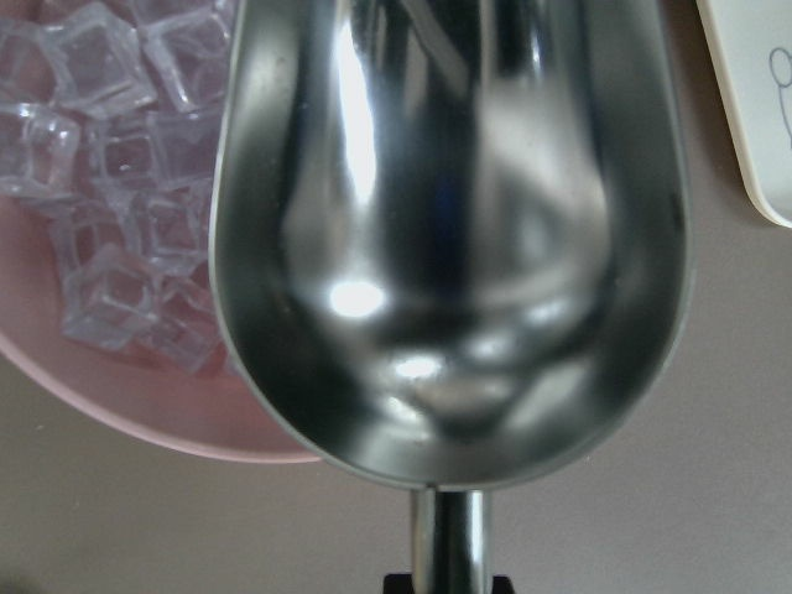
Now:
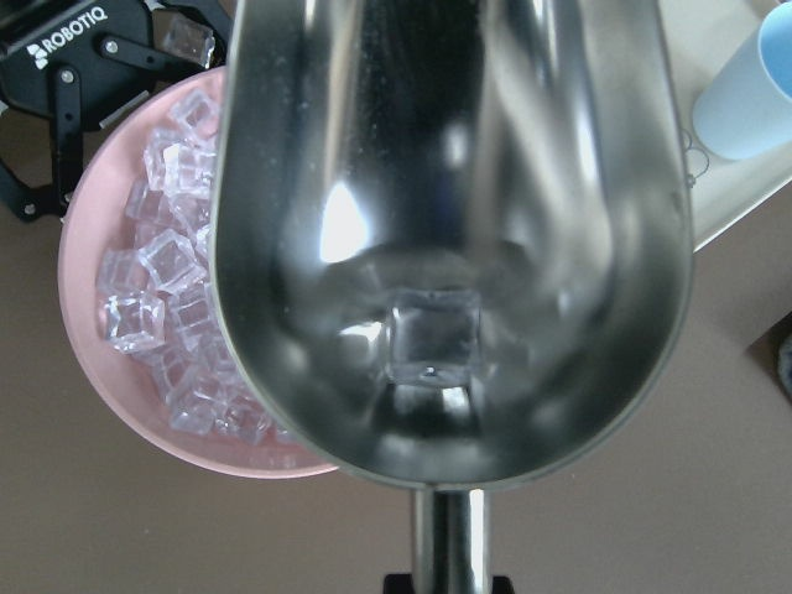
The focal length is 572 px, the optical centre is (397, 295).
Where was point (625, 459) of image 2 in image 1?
[648, 453]
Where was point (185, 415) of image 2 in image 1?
[87, 319]
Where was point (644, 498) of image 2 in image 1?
[652, 498]
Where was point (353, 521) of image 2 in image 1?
[306, 458]
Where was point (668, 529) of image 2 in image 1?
[666, 535]
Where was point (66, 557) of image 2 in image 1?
out of view
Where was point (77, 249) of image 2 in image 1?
out of view
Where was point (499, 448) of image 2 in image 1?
on the gripper
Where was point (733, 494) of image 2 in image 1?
[748, 513]
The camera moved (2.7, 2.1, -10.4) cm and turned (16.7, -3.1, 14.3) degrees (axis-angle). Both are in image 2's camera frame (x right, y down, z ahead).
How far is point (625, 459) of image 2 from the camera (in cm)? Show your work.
In image 1: (648, 453)
Lens distortion: small
Without the rotation = (648, 453) rotated by (-16.7, 3.1, -14.3) degrees = (778, 574)
Shift in x = 778 − 625 = 153 px
Pixels from centre = 778 − 397 = 381 px
Depth = (focal length × move right − pixels from centre × move ahead) / shift = (572 × 2.7 − 381 × (-10.4)) / 153 = (1544.4 − (-3962.4)) / 153 = 5506.8 / 153 = 36.0 cm
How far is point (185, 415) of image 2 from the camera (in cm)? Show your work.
In image 1: (87, 319)
Lens distortion: small
Without the rotation = (87, 319) rotated by (-16.7, 3.1, -14.3) degrees = (141, 566)
Shift in y = 566 − 415 = 151 px
Pixels from centre = 566 − 295 = 271 px
Depth = (focal length × move down − pixels from centre × move ahead) / shift = (572 × 2.1 − 271 × (-10.4)) / 151 = (1201.2 − (-2818.4)) / 151 = 4019.6 / 151 = 26.6 cm
